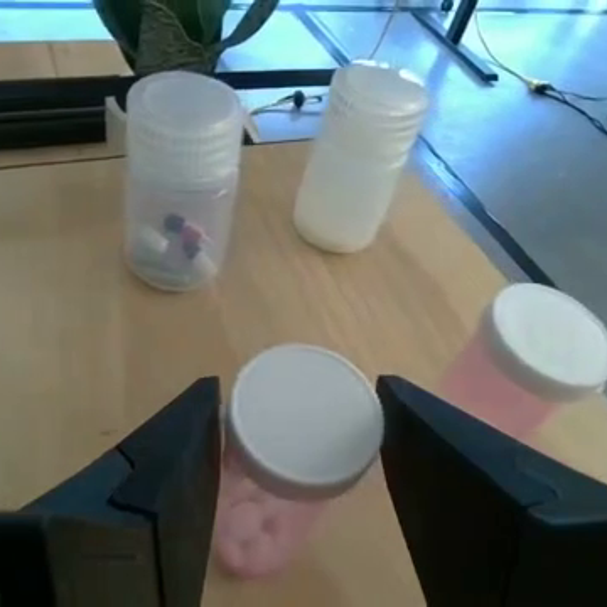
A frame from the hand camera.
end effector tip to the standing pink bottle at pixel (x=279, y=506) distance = 1 inch
